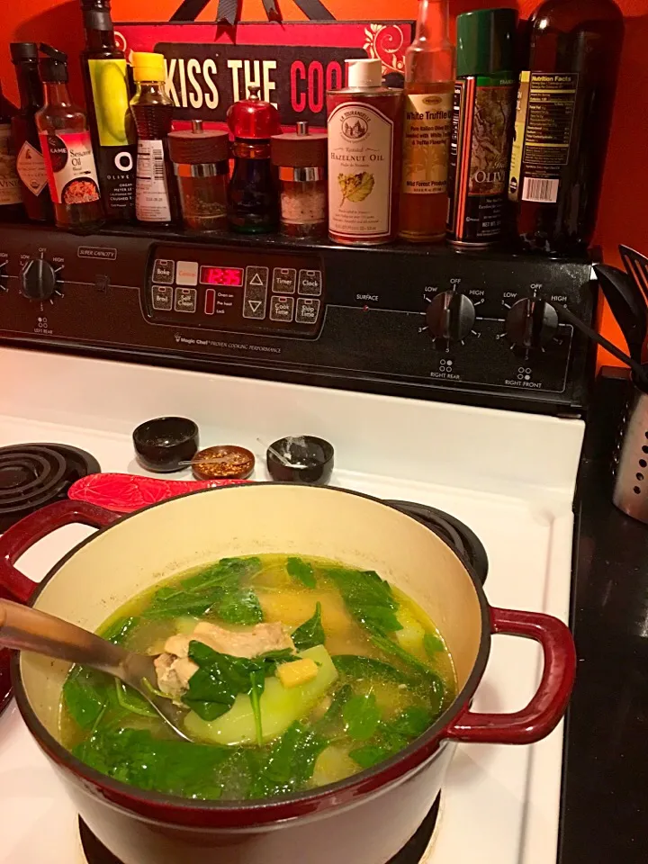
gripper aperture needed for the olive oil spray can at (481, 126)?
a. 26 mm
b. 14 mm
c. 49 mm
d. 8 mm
c
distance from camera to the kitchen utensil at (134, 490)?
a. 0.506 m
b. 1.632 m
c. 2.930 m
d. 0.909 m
d
